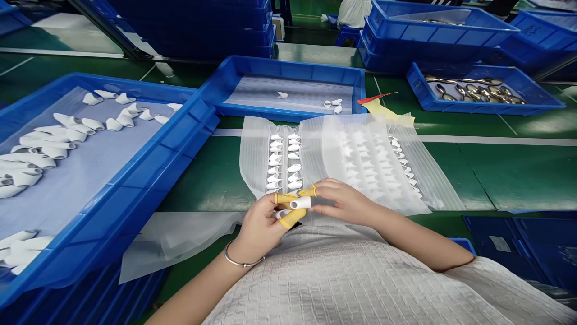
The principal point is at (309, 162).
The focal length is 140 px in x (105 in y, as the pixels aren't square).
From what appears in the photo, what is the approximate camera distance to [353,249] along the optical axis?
0.209 meters

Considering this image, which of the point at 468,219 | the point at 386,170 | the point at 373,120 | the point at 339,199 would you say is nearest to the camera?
the point at 339,199

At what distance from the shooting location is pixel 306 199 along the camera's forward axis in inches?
9.17

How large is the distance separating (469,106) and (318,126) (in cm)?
69.1

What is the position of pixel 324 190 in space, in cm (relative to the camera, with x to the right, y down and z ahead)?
(2.4, 6.0, 22.6)

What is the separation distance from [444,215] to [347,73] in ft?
5.636

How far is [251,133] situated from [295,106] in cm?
25.2

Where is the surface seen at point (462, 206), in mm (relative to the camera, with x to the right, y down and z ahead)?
(361, 137, 331)

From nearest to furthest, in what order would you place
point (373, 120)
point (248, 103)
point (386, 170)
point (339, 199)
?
1. point (339, 199)
2. point (386, 170)
3. point (373, 120)
4. point (248, 103)

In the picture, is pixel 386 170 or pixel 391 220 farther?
pixel 386 170

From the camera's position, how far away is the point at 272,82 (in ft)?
2.098

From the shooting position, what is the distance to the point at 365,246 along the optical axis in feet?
0.708

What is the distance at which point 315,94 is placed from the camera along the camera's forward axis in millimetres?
609

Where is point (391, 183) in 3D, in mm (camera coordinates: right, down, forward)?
(232, 79, 396)

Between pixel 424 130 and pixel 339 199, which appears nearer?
pixel 339 199

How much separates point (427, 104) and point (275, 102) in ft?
2.082

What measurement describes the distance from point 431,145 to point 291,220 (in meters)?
0.614

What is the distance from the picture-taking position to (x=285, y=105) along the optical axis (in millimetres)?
552

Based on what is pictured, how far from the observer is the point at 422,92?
24.71 inches

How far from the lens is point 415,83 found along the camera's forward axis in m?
0.659

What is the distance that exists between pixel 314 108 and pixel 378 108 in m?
0.249

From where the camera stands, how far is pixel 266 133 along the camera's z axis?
43.9 cm

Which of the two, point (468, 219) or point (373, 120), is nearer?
point (373, 120)
